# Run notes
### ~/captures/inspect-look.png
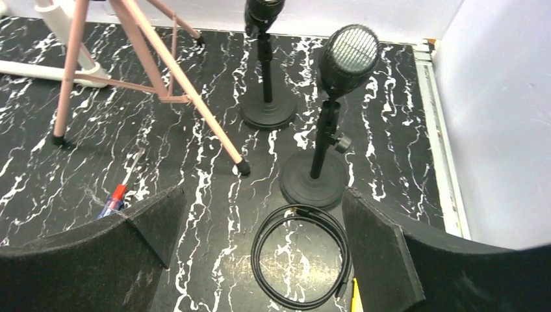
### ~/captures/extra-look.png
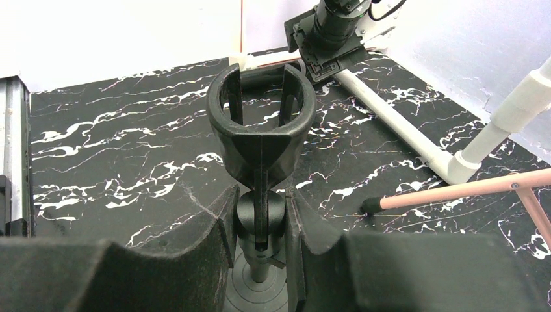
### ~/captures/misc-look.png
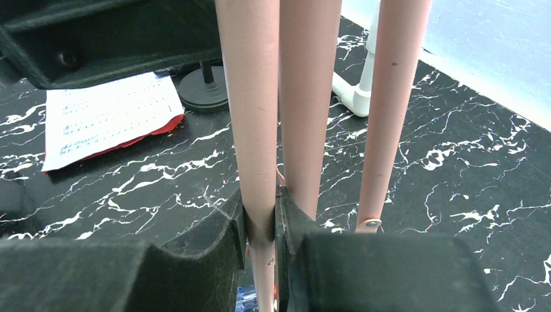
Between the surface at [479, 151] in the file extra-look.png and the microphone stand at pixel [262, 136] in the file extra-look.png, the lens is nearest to the microphone stand at pixel [262, 136] in the file extra-look.png.
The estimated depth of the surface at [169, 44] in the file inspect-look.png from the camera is 25.6 inches.
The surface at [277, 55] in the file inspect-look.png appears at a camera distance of 24.9 inches.
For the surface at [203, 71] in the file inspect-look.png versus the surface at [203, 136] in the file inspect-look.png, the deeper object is the surface at [203, 71] in the file inspect-look.png.
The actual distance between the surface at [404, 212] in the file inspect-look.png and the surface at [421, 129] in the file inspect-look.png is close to 7.0 inches.
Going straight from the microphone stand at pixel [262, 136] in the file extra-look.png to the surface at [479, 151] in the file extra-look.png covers 14.4 inches.
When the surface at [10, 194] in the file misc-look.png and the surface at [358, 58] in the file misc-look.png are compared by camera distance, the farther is the surface at [358, 58] in the file misc-look.png.
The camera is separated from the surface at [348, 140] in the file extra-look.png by 17.7 inches.
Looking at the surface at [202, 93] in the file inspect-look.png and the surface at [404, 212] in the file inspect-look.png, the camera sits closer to the surface at [404, 212] in the file inspect-look.png.
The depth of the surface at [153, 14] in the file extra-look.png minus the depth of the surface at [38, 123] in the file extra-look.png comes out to 3.5 inches.
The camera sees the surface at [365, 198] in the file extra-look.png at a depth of 14.8 inches.
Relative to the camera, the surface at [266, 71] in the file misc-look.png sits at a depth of 2.9 inches.
